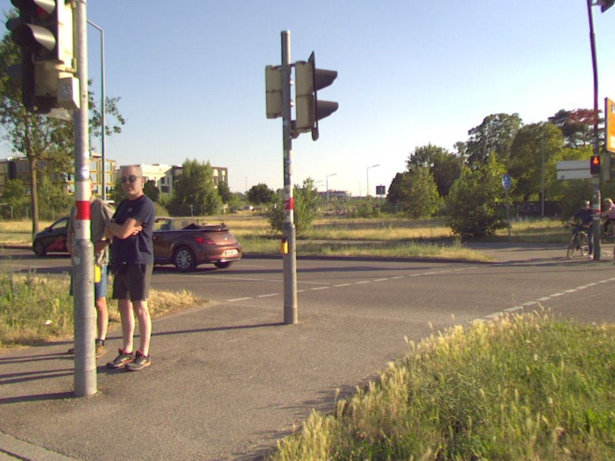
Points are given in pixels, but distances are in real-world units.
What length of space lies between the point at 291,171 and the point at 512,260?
433 inches

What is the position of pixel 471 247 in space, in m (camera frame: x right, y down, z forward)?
(5.53, 0.54, 20.14)

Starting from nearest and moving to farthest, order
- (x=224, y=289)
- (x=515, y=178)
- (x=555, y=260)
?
(x=224, y=289) < (x=555, y=260) < (x=515, y=178)

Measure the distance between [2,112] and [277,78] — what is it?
28.9 m

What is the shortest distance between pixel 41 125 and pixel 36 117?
494 centimetres

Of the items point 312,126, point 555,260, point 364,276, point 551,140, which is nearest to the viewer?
point 312,126

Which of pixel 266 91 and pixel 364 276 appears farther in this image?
pixel 364 276

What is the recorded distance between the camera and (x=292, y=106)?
7135mm

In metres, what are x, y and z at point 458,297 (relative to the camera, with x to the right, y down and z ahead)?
(2.20, 0.95, 8.74)

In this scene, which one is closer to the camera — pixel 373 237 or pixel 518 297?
pixel 518 297

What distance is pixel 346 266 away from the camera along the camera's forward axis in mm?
15190

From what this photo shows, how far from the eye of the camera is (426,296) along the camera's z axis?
905 centimetres

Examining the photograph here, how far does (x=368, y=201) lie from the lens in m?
66.4

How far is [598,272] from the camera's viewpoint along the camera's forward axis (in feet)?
42.7

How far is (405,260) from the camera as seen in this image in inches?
680

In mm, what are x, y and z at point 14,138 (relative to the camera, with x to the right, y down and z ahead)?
(-14191, -4318, 29078)

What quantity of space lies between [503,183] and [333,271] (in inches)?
502

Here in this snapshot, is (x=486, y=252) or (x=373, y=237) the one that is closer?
(x=486, y=252)

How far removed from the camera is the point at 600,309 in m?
7.47

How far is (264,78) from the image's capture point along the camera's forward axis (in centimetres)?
732

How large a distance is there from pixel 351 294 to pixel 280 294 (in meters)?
1.11

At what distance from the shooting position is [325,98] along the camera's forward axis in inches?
277

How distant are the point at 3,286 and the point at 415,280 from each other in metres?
7.00
